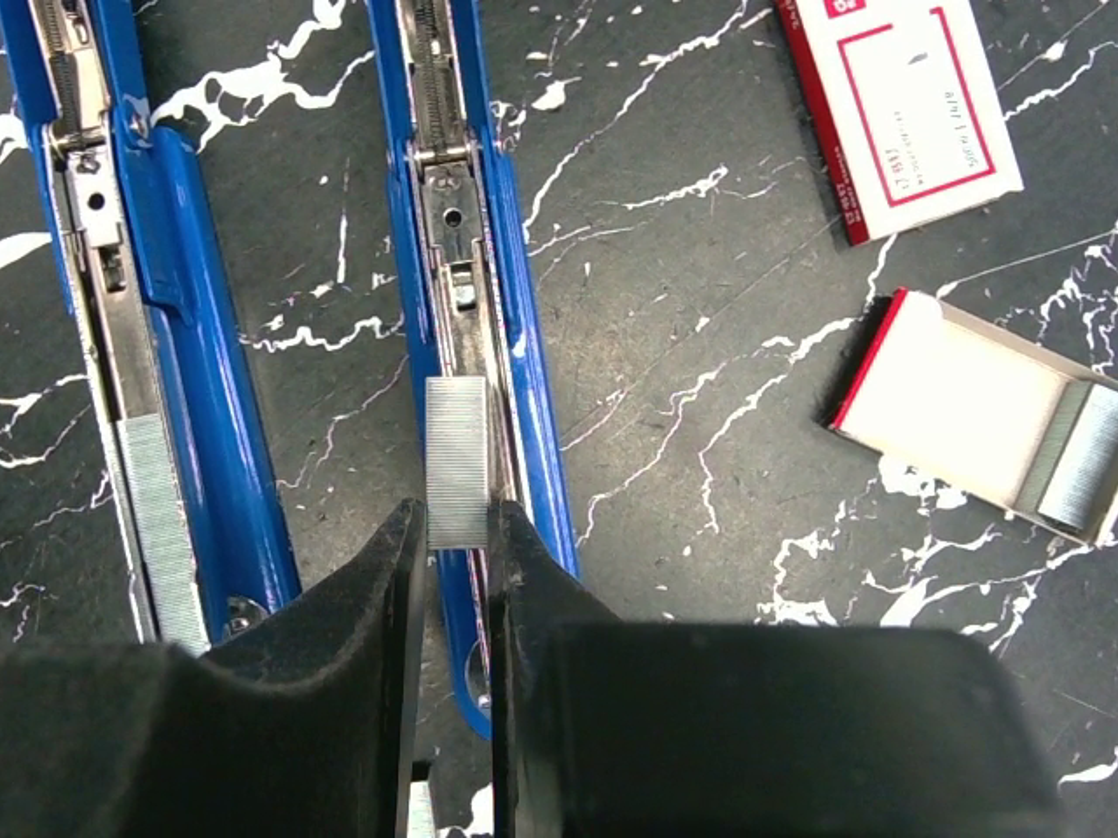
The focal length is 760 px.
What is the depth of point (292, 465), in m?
0.20
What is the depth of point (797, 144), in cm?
19.2
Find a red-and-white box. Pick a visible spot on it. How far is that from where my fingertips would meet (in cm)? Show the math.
Where the fingertips would meet: at (457, 516), depth ≈ 14.9 cm
Red-and-white box: at (890, 53), depth ≈ 18.1 cm
Ahead = object depth − fingertip depth = 18.1 − 14.9 = 3.2 cm
Right of the fingertips ≈ 10.2 cm
Down from the fingertips ≈ -10.8 cm
Straight-line distance = √(ahead² + right² + down²) = √(3.2² + 10.2² + (-10.8)²) = 15.2 cm
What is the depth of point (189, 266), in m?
0.19
